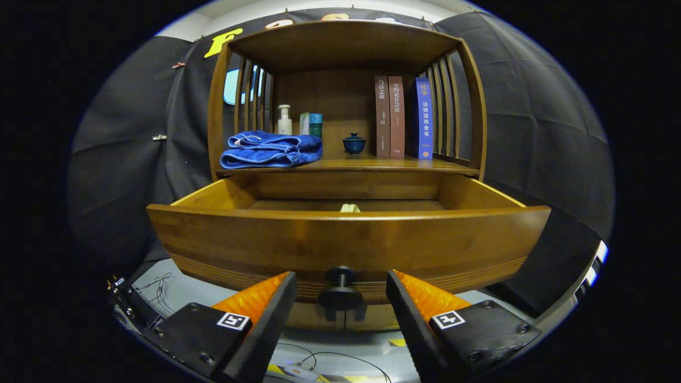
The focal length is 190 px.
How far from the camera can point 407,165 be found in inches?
13.11

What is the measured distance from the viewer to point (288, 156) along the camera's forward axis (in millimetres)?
302

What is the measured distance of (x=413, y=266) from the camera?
158mm

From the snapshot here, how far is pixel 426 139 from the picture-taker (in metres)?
0.447

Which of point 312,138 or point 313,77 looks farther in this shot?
point 313,77

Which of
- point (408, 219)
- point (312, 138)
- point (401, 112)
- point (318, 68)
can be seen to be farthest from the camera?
point (318, 68)

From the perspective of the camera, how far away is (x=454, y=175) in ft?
1.143

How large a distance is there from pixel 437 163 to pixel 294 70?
0.602 meters

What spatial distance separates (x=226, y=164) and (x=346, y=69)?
1.836 ft

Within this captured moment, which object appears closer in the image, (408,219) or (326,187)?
(408,219)

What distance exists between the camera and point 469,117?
78.8cm

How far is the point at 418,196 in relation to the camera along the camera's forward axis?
1.380 feet

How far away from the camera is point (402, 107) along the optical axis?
0.440 m

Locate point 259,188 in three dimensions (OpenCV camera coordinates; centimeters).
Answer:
(-20.1, -1.2, 44.2)

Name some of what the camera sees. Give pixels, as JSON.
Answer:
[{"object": "wooden drawer", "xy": [347, 239]}]

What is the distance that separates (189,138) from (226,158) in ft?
3.358

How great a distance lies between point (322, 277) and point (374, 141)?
567 mm

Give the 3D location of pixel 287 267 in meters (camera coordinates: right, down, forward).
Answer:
(-0.051, 0.083, 0.164)
